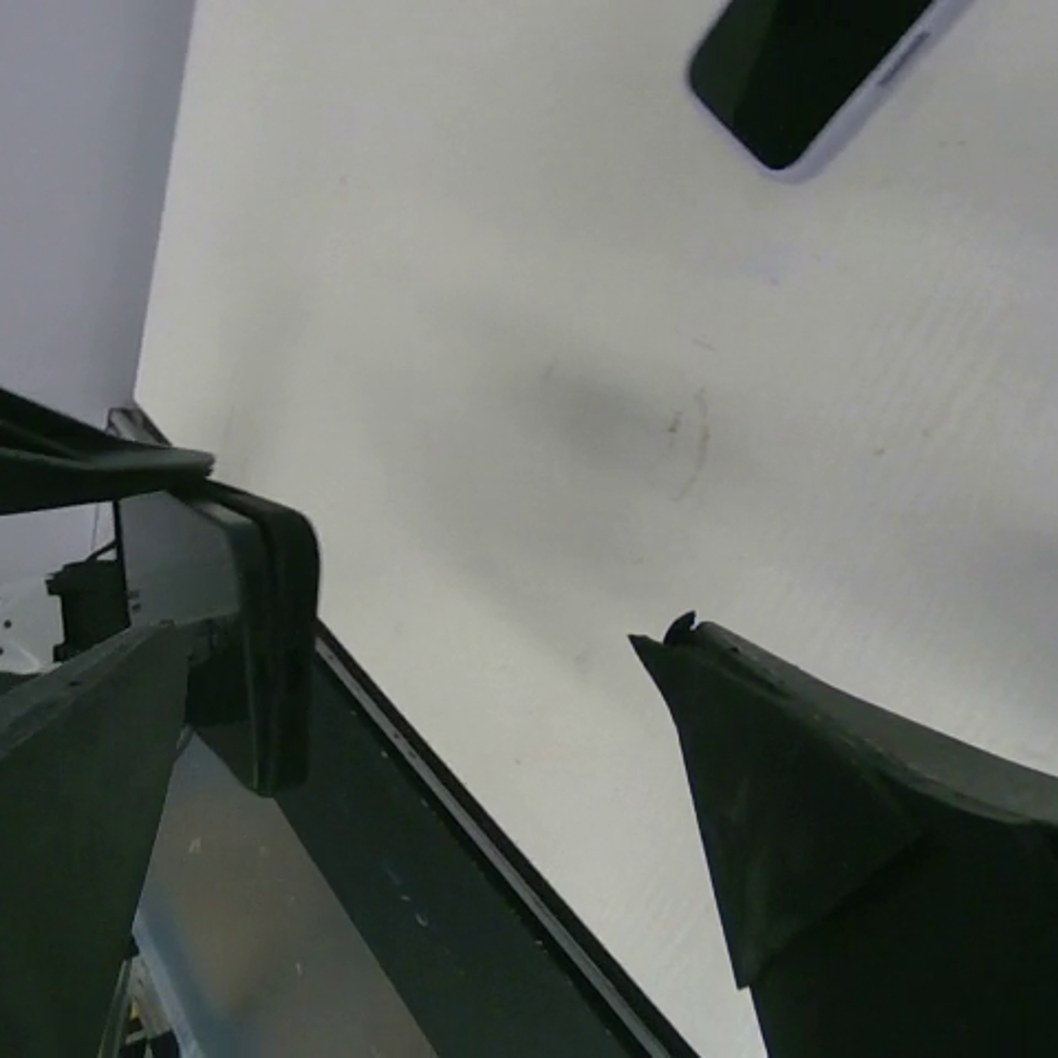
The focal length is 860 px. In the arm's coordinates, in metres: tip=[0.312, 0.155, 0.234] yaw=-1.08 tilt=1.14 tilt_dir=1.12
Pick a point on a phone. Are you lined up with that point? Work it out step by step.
Phone: at (792, 76)
Spot straight below the gripper: (942, 565)
Error right in the image ≈ -0.051 m
Error up in the image ≈ 0.174 m
Image right, in the arm's axes = (cos(yaw), sin(yaw)) = (cos(-1.08), sin(-1.08)) = (0.471, -0.882)
Image up, in the arm's axes = (-sin(yaw), cos(yaw)) = (0.882, 0.471)
Move = error right × image right + error up × image up = -0.051 × (0.471, -0.882) + 0.174 × (0.882, 0.471) = (0.129, 0.127) m
Target = tip + move = (0.312, 0.155) + (0.129, 0.127) = (0.441, 0.282) m
Length of the move = √(0.129² + 0.127²) = 0.181 m
Lined up (within 0.02 m)? 0.181 ≥ 0.02, so no
